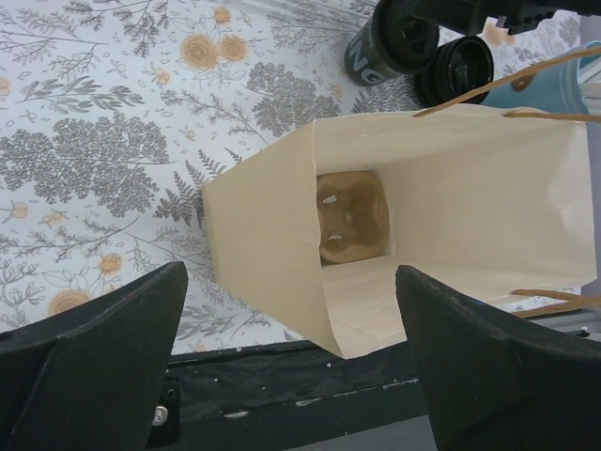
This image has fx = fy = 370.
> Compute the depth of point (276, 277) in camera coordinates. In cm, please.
23.2 cm.
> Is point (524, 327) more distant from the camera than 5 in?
Nope.
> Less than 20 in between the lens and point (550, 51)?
Nope.
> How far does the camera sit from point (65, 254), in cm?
35.8 cm.
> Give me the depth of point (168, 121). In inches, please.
15.7 in.
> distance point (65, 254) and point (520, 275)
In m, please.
0.413 m.
